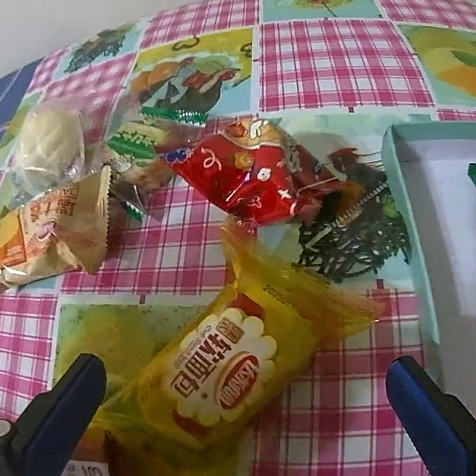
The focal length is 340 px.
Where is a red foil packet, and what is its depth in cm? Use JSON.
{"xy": [247, 168], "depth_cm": 14.1}
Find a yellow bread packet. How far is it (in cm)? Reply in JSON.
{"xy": [58, 233], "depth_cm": 16.3}
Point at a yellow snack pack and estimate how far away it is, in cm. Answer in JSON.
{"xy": [259, 332], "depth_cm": 10.8}
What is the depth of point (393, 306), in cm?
14.8
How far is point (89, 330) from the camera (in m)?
0.175
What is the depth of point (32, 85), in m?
0.322
